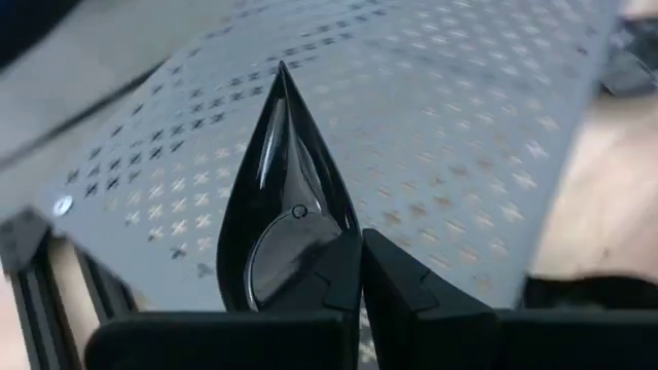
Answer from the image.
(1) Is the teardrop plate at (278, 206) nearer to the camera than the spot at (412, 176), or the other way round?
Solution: The teardrop plate at (278, 206) is nearer the lens.
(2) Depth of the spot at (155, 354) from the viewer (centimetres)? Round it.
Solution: Roughly 4 centimetres.
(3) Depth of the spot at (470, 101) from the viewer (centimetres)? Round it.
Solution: Looks like 16 centimetres.
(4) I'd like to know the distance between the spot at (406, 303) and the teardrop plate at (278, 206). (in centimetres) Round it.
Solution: About 7 centimetres.
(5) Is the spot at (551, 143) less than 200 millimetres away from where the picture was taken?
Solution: yes
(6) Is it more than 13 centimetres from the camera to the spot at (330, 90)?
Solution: yes
